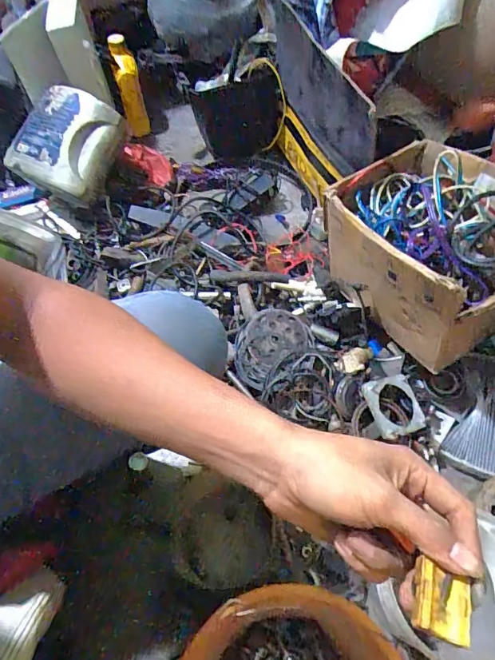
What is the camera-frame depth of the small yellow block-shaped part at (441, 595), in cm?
24.4
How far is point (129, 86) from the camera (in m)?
1.094
